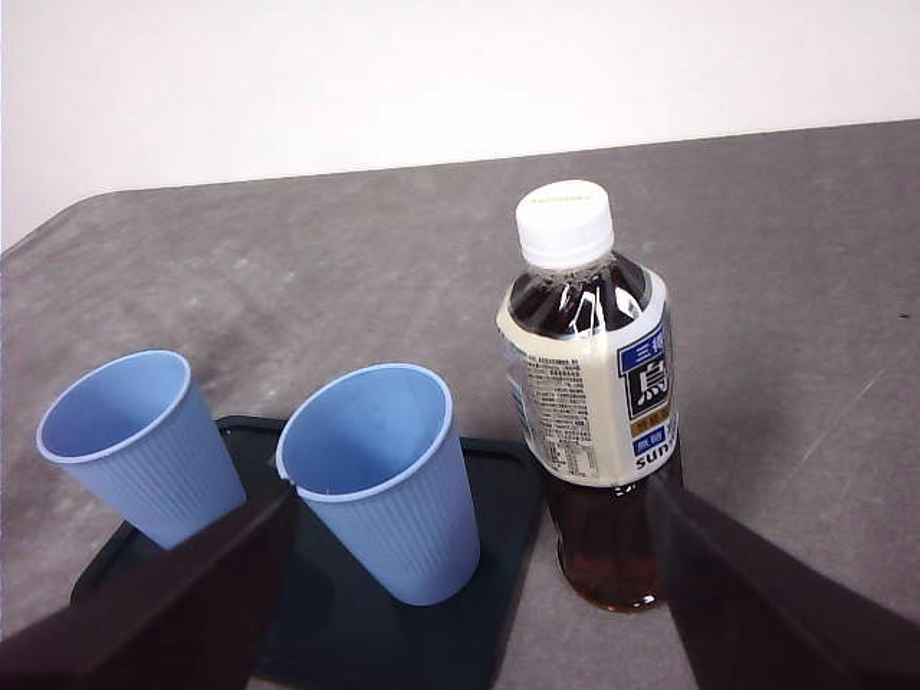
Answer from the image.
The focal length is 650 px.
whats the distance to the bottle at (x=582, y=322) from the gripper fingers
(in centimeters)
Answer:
10.0 centimeters
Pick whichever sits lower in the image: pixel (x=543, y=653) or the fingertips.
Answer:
Pixel (x=543, y=653)
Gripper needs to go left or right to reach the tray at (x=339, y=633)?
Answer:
Left
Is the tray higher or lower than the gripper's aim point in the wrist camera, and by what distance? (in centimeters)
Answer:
Down 18.6 centimeters
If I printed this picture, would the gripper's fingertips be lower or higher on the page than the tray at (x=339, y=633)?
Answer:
Higher
